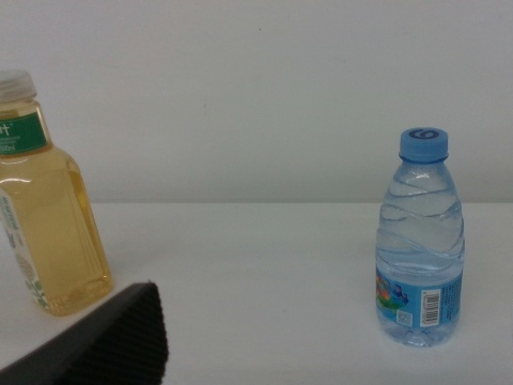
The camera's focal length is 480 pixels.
Am I to the right of the bottle at (x=420, y=234), meaning I should slide left? Answer yes or no.
no
